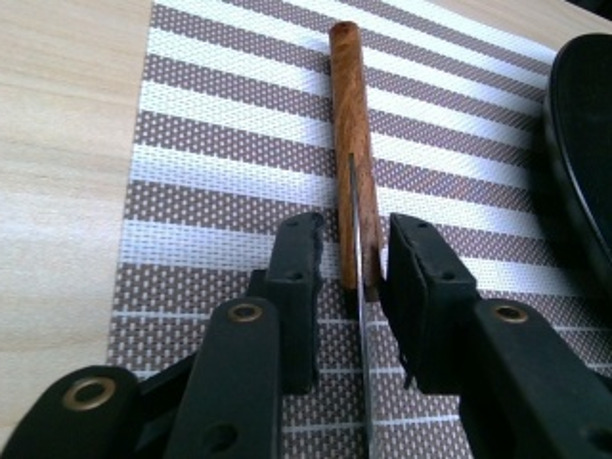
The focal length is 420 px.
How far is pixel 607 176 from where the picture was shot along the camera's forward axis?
0.587 feet

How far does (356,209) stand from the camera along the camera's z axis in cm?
10.0

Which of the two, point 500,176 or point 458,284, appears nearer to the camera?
point 458,284

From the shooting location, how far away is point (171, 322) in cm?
9.5

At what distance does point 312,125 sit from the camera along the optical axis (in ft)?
0.453

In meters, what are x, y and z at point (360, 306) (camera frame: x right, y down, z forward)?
(0.013, 0.018, 0.096)

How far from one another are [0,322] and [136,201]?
38mm

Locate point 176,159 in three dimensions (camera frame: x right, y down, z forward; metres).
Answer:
(-0.035, -0.019, 0.114)

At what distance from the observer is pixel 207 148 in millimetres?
119

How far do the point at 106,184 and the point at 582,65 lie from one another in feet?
0.687

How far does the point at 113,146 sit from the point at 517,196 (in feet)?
0.479

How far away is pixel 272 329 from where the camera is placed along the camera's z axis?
64 millimetres

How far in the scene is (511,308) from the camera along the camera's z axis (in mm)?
69

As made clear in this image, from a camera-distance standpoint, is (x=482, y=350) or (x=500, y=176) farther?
(x=500, y=176)

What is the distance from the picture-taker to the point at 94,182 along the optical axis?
103 mm

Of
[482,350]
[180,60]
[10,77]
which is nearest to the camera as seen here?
[482,350]

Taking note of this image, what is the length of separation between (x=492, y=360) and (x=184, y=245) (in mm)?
74
